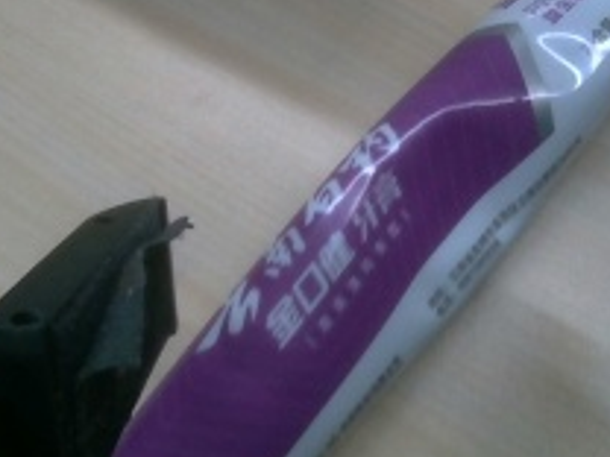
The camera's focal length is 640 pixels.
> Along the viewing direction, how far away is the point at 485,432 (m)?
0.129
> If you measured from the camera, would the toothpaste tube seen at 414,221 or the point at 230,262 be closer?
toothpaste tube seen at 414,221
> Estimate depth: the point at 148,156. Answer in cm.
15.9
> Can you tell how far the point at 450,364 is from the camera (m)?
0.134
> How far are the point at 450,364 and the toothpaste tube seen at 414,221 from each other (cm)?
3.5
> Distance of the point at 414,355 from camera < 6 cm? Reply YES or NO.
NO.
